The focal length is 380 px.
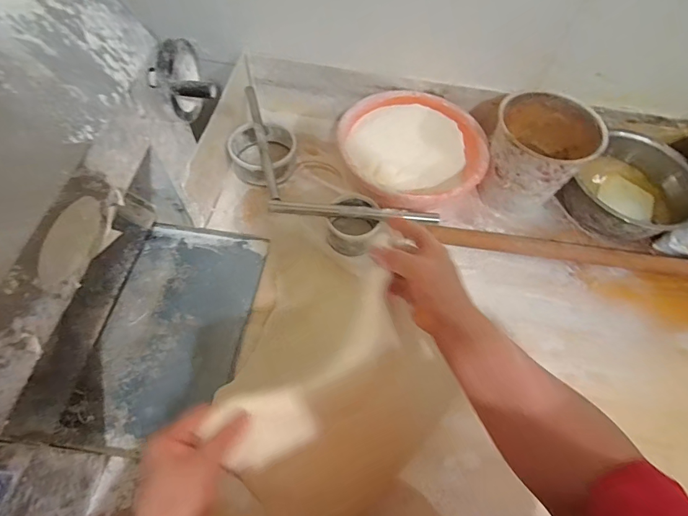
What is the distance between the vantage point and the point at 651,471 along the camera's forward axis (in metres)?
0.331

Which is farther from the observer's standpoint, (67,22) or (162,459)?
(67,22)

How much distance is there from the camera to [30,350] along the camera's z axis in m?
0.354

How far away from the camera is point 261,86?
2.732 feet

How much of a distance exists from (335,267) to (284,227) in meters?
0.124

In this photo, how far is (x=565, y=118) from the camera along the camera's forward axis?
66.4cm

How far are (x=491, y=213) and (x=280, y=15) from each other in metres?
0.578

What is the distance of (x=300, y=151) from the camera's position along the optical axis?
82.6cm

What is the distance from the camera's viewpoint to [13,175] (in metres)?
0.329

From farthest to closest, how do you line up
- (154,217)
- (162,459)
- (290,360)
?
1. (154,217)
2. (290,360)
3. (162,459)

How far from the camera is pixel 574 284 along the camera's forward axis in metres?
0.687

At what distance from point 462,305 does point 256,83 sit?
68.2 centimetres

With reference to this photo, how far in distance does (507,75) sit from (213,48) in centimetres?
58.7

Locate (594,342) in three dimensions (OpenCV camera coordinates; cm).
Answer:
(41.8, 14.0, 63.9)

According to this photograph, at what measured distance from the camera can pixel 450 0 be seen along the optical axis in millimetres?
660

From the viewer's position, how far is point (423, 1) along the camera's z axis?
68.2 centimetres

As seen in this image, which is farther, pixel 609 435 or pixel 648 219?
pixel 648 219

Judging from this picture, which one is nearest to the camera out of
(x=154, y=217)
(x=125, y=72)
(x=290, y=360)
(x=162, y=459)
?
(x=162, y=459)

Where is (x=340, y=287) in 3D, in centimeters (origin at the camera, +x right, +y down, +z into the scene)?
(-0.6, 5.0, 65.0)

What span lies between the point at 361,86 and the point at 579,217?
0.498 meters

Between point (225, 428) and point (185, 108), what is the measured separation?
40.1 centimetres

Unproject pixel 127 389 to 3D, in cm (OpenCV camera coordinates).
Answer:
(-31.1, 18.9, 54.9)

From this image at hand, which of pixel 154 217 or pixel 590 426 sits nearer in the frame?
pixel 590 426
